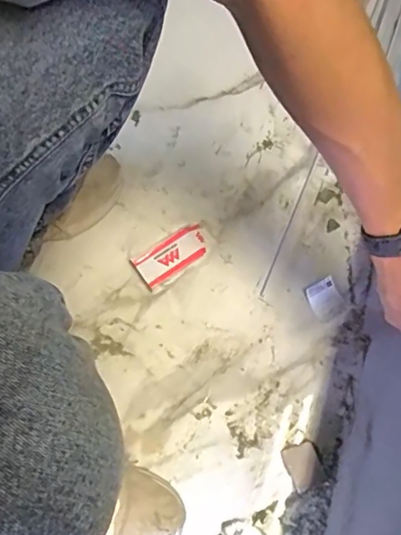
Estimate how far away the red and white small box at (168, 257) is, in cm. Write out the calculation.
Endpoints: (140, 277), (203, 235)
Physical span ≈ 9.9 cm
Span in pixels = √((203 − 140)² + (277 − 235)²) = 76 px
Focal length ≈ 510 px
Distance = focal length × physical span ÷ span in pixels = 510 × 9.9 ÷ 76 = 66.4 cm
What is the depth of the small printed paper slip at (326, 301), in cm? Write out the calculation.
Endpoints: (313, 283), (332, 319)
Physical span ≈ 5.2 cm
Span in pixels = √((332 − 313)² + (319 − 283)²) = 41 px
Distance = focal length × physical span ÷ span in pixels = 510 × 5.2 ÷ 41 = 64.7 cm
